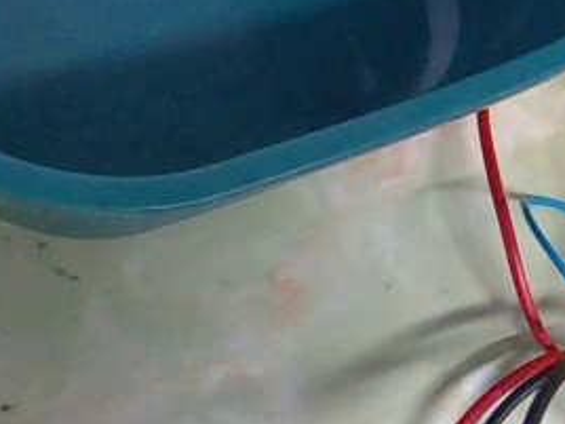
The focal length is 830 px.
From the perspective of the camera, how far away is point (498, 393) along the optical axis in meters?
0.195

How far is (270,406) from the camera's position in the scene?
18.7 centimetres

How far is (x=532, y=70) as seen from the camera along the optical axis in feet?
0.490

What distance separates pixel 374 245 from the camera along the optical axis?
20.5 centimetres

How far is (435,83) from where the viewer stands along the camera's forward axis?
21.4 cm

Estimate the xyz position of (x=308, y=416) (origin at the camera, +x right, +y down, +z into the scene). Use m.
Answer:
(0.006, 0.047, 0.188)

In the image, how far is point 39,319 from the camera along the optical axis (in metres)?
0.178

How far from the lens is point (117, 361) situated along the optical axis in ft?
0.590

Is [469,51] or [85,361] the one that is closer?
[85,361]

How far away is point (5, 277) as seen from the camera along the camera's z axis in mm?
178

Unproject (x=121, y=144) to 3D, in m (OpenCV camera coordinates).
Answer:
(-0.036, -0.015, 0.190)

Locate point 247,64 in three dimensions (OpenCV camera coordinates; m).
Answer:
(-0.008, -0.036, 0.204)

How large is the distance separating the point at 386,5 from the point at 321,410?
10.6 cm

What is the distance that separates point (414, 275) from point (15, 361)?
0.095 metres

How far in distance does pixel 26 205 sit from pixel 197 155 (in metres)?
0.074

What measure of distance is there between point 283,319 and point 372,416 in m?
0.031

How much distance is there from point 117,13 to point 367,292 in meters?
0.089

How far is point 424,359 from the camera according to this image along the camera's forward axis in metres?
0.200

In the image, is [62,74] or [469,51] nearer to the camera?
[62,74]

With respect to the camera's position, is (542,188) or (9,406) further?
(542,188)

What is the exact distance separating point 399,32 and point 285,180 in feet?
0.318
